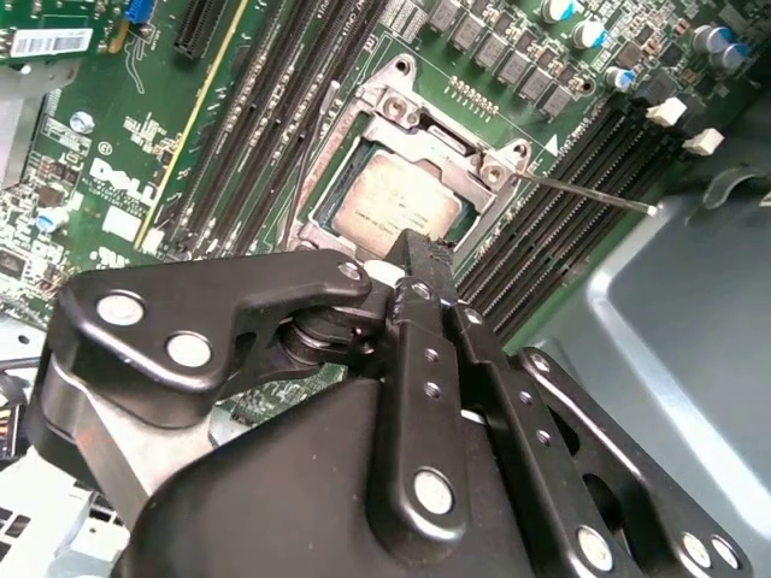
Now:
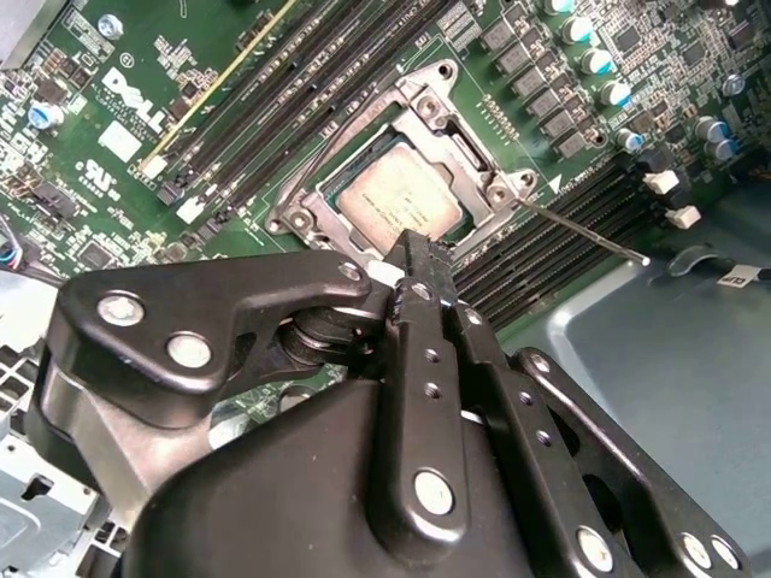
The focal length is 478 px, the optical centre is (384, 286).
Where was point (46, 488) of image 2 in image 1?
hidden
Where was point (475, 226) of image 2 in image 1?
[479, 213]
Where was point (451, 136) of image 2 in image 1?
[427, 130]
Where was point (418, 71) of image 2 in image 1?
[375, 75]
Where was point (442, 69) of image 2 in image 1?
[400, 65]
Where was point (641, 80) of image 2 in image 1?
[614, 10]
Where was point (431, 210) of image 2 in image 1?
[428, 208]
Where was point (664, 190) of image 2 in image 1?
[672, 121]
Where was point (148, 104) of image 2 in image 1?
[135, 182]
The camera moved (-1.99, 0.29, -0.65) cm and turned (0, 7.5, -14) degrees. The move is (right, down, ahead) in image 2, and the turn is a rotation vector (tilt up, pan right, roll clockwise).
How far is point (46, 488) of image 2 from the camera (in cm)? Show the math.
Same point in image 1: hidden, so can't triangulate
Depth ≈ 17.5 cm
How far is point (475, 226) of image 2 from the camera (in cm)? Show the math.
Same point in image 1: (479, 213)
Lens distortion: small
Without the rotation = (479, 213) rotated by (0, -7.5, 14) degrees = (430, 232)
Disparity in x = 430 - 475 = -45 px
Pixels from centre = 430 - 384 = 46 px
Depth = (focal length × move right - pixels from centre × move ahead) / disparity = (478 × (-1.99) - 46 × (-0.65)) / (-45) = (-951.22 - (-29.9)) / (-45) = -921.32 / (-45) = 20.5 cm
